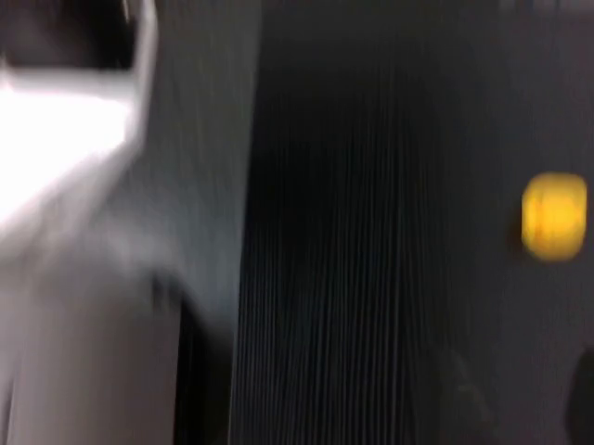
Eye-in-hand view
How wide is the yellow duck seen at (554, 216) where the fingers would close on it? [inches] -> 2.0
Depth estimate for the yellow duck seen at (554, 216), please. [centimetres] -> 46.5
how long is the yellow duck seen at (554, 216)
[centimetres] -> 7.7
